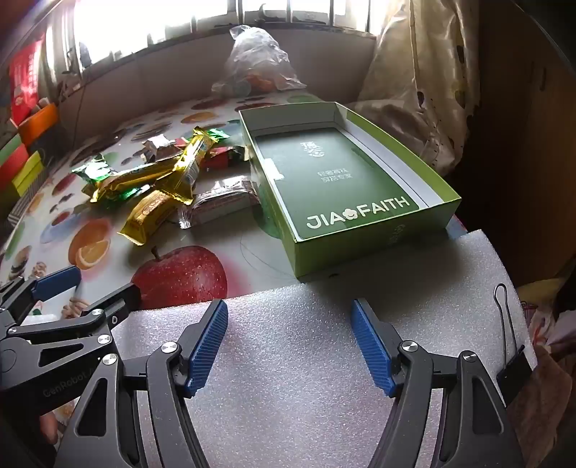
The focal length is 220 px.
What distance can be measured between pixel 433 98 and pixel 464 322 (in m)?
0.587

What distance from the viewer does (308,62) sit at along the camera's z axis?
0.510 metres

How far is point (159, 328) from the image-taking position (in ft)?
0.378

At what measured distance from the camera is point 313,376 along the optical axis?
0.328ft

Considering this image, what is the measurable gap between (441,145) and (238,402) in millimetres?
667

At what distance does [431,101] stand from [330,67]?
0.334m

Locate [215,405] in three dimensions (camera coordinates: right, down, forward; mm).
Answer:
(-37, 84, 89)

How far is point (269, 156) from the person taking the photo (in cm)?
23.7

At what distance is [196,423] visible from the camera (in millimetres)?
81

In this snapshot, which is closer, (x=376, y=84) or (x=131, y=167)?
(x=131, y=167)

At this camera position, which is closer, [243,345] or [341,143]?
[243,345]

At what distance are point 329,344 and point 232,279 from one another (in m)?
0.074

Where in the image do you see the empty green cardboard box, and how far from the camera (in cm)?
(360, 241), 13.1 cm

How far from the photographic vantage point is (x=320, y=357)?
10.7 centimetres

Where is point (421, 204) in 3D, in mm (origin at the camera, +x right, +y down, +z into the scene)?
(128, -39, 181)

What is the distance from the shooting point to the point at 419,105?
42.3 cm

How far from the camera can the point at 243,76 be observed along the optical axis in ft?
1.379

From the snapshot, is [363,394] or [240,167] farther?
[240,167]
